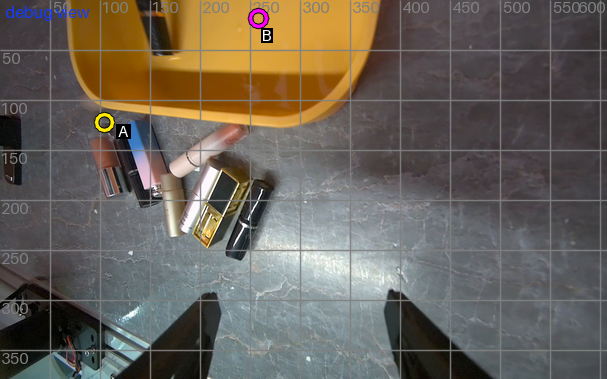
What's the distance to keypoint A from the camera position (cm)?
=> Looks like 27.3 centimetres.
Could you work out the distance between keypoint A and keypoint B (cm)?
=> ~23.9 centimetres
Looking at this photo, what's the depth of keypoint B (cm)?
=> The camera is 18.8 centimetres from keypoint B.
